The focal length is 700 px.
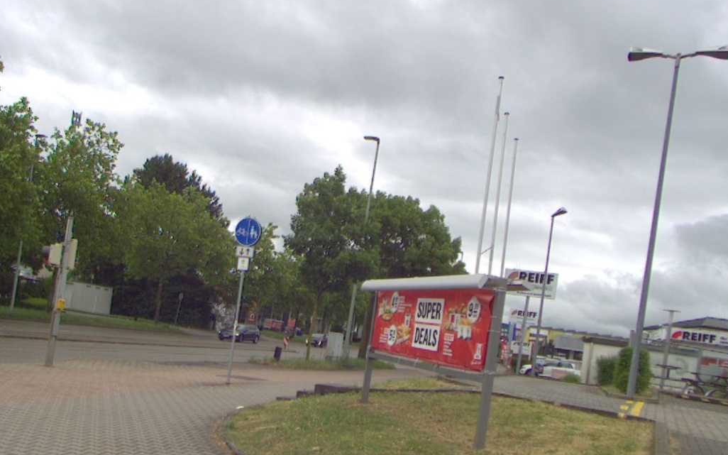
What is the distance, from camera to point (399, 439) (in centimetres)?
705

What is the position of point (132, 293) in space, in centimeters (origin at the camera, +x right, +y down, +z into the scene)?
(-2432, 653, 7114)

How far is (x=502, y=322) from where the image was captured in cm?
693

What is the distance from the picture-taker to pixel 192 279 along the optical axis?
68.5m

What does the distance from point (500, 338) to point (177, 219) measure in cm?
4943

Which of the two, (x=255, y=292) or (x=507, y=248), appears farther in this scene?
(x=255, y=292)

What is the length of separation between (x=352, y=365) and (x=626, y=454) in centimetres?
2435

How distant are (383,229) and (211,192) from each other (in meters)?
42.3

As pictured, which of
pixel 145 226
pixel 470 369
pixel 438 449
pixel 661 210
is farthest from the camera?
pixel 145 226

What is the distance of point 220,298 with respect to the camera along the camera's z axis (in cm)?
7282

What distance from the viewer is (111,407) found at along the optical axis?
8941 millimetres

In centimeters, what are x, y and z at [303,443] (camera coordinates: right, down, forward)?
(-64, 219, 716)

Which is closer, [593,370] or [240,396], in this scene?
[240,396]

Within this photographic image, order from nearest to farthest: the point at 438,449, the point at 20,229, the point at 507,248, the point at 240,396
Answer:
the point at 438,449, the point at 240,396, the point at 507,248, the point at 20,229

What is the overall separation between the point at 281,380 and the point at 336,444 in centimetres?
1162

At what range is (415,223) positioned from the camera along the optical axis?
3378 cm

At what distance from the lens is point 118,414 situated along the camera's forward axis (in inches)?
334

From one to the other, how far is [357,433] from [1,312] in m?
36.2

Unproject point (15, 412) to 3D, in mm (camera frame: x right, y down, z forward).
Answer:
(-4058, 2045, 7573)

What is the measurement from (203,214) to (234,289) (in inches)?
462

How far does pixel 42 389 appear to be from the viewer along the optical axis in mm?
9884

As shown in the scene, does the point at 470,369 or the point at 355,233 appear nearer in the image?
the point at 470,369

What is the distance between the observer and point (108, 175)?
139ft
